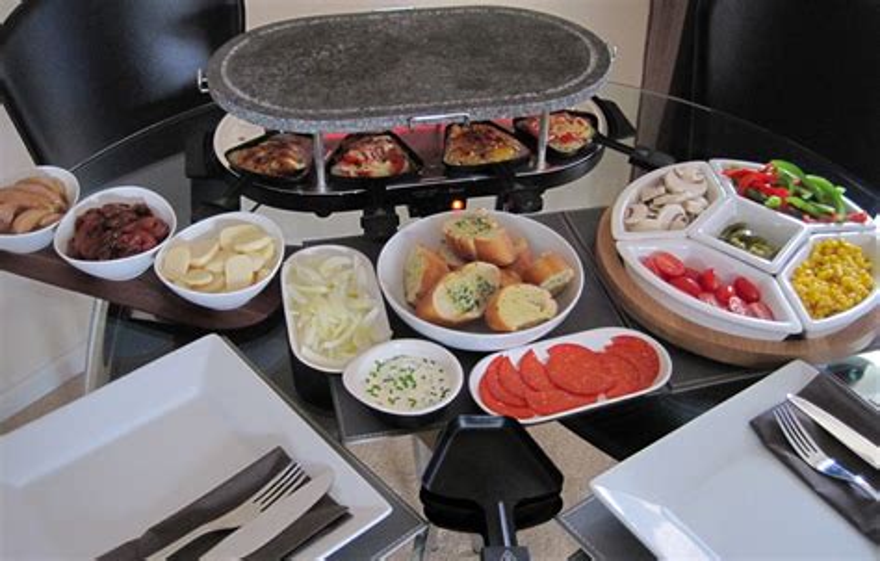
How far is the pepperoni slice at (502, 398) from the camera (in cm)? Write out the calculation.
Edge pixels: (486, 369), (532, 417)
Actual size ≈ 7.5 cm
Apparent size = √((532 - 486)² + (417 - 369)²) = 66 px
Focal length ≈ 800 px
Distance = focal length × actual size / apparent size = 800 × 7.5 / 66 = 90.9 cm
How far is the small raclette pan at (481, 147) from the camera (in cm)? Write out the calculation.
Edge pixels: (442, 150), (529, 150)
Actual size ≈ 13.1 cm
Apparent size = 529 - 442 = 87 px
Distance = focal length × actual size / apparent size = 800 × 13.1 / 87 = 120.5 cm
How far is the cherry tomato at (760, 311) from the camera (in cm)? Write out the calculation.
Edge pixels: (746, 311), (774, 316)
Actual size ≈ 3.7 cm
Apparent size = √((774 - 746)² + (316 - 311)²) = 28 px
Distance = focal length × actual size / apparent size = 800 × 3.7 / 28 = 105.7 cm
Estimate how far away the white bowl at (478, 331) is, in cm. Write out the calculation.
Edge pixels: (377, 281), (585, 281)
Actual size ≈ 27.6 cm
Apparent size = 585 - 377 = 208 px
Distance = focal length × actual size / apparent size = 800 × 27.6 / 208 = 106.2 cm
